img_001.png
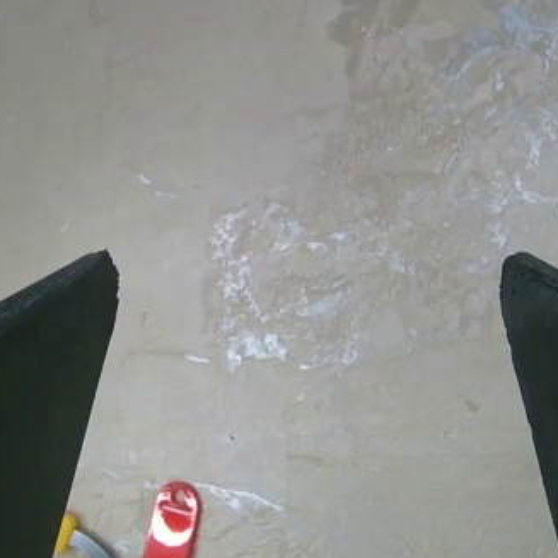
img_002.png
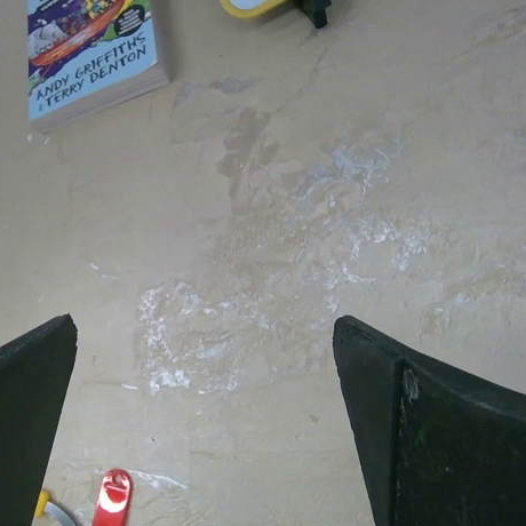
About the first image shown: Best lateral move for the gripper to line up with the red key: left.
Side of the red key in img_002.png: left.
